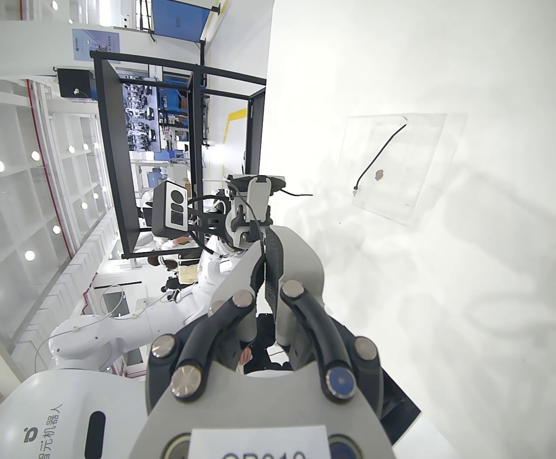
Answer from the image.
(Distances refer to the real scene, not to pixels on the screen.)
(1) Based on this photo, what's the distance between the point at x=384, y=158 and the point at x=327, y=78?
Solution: I get 19.2 cm.
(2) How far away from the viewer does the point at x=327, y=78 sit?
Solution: 34.0 cm or so.
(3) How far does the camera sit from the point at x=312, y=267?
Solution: Estimated at 9.0 cm.
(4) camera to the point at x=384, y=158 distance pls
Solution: It's about 26.0 cm away.
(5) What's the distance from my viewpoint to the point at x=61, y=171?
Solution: 334.7 cm.
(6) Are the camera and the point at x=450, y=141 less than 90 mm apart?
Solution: No
